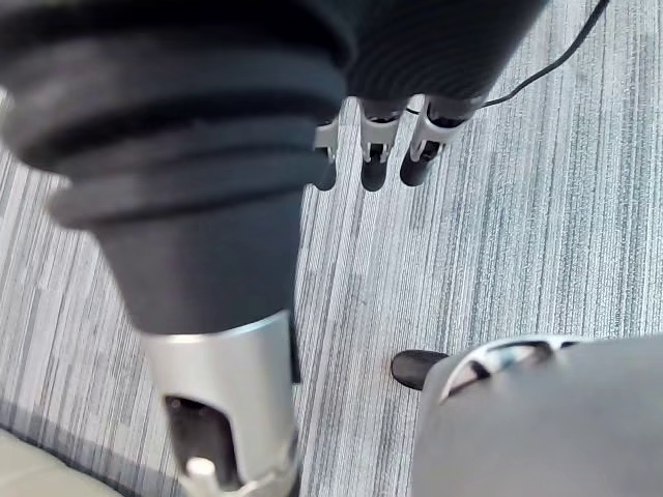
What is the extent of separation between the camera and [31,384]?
2.710 feet

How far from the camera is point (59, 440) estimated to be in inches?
29.54

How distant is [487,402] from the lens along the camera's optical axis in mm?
170

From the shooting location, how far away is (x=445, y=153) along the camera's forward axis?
545mm

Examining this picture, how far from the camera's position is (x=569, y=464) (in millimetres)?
122

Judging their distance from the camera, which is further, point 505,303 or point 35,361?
point 35,361

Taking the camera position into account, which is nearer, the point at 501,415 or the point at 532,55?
the point at 501,415

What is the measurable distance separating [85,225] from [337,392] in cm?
54.9

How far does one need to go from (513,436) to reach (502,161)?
1.599 ft

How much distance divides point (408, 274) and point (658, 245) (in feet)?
1.121

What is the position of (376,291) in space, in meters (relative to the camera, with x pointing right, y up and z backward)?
(0.093, -0.053, -0.544)

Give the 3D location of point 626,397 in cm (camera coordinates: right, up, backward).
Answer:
(12.8, -5.7, -12.9)

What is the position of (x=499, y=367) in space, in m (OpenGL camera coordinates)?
(0.104, -0.062, -0.183)

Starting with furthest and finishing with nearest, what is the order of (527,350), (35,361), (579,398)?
(35,361)
(527,350)
(579,398)

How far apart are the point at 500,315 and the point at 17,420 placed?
1214 mm

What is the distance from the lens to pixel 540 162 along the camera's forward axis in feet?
1.617

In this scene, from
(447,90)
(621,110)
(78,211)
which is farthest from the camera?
(621,110)

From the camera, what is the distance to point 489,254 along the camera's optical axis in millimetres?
495

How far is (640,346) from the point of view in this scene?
0.152 m

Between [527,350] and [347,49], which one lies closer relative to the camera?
[347,49]

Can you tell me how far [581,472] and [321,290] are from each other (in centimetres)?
47.6

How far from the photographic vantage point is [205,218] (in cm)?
4.3

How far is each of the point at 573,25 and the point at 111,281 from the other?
1.081 metres
